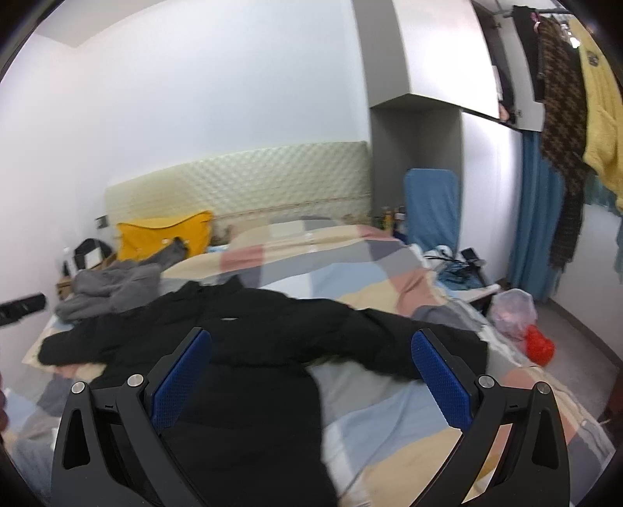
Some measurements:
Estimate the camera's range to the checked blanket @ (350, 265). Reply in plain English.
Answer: Roughly 856 mm.
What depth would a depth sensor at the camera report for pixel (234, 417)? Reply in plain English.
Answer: It's about 316 mm away.
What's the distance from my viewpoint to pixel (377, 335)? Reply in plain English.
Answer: 454 mm or so.
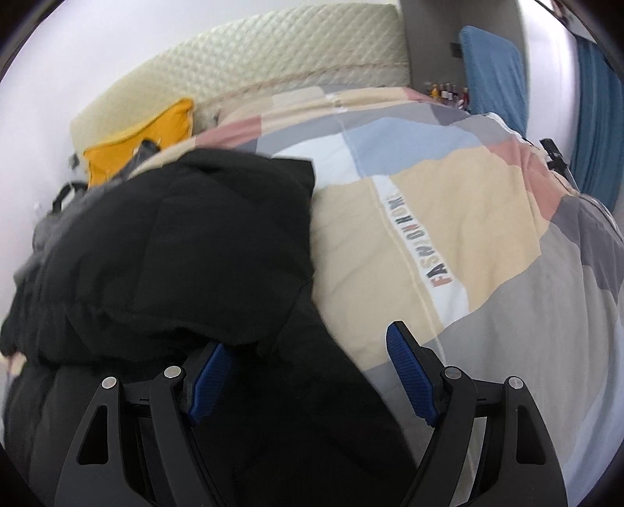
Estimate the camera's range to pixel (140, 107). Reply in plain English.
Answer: Roughly 702 mm.
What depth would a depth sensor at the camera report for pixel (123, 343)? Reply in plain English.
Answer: It's about 94 mm away.
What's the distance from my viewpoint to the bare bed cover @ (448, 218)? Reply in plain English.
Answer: 217 mm or so.
